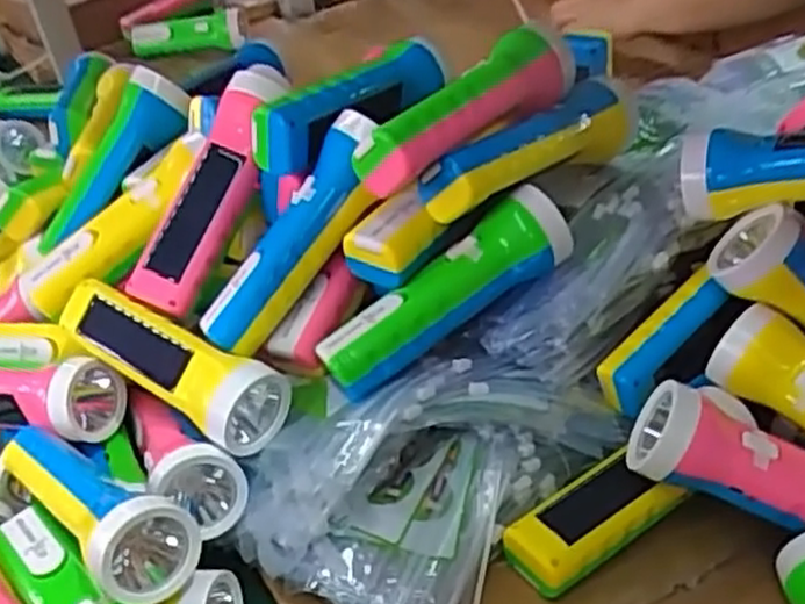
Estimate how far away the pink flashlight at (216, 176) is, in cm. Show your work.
Endpoints: (272, 67), (149, 307)
True span ≈ 17.9 cm
Span in pixels = √((272 - 149)² + (307 - 67)²) = 270 px
Focal length ≈ 870 px
Distance from the camera = focal length × true span / span in pixels = 870 × 17.9 / 270 = 57.7 cm
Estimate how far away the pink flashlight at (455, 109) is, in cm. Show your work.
Endpoints: (353, 169), (567, 49)
True span ≈ 14.7 cm
Span in pixels = √((567 - 353)² + (169 - 49)²) = 245 px
Distance from the camera = focal length × true span / span in pixels = 870 × 14.7 / 245 = 52.2 cm
